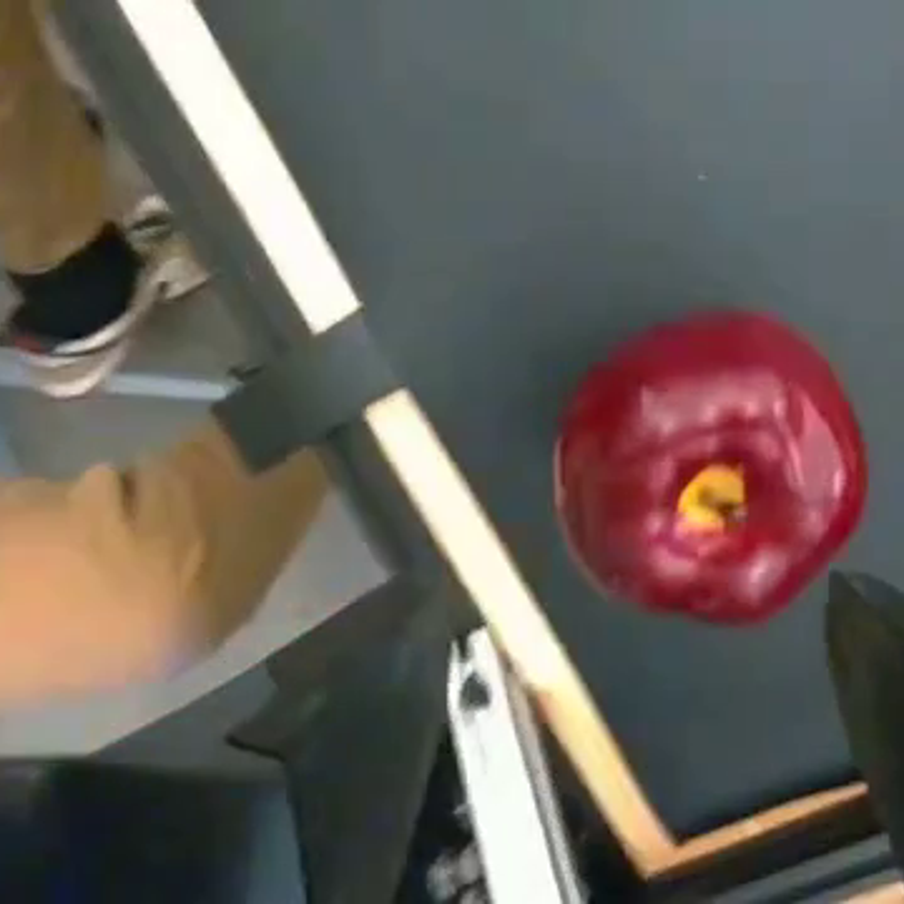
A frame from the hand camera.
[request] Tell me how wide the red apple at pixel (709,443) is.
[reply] 6.3 cm
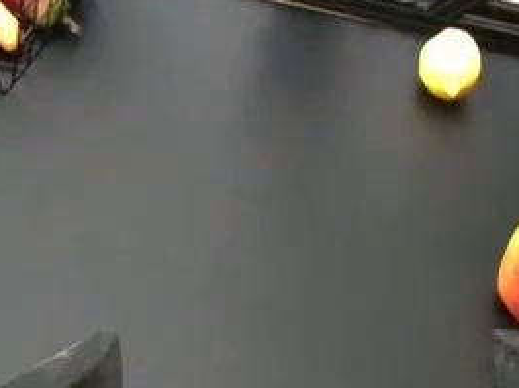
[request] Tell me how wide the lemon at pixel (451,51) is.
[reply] 5.2 cm
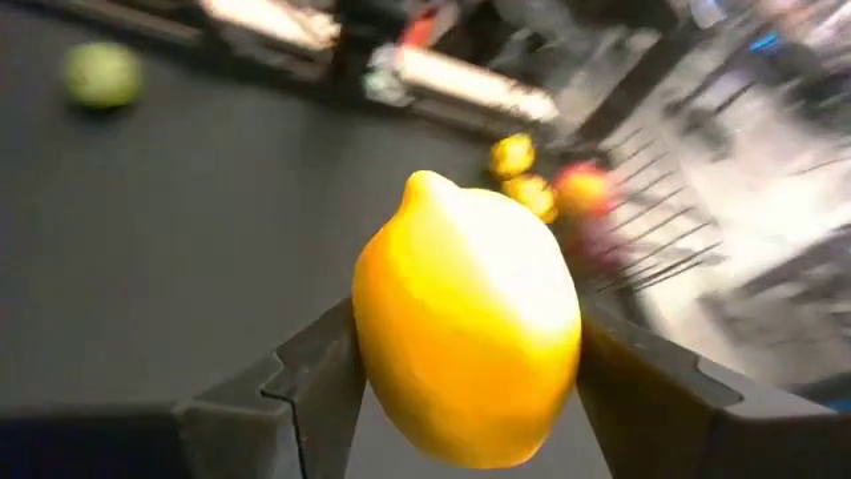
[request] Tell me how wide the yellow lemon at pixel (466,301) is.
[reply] 4.9 cm
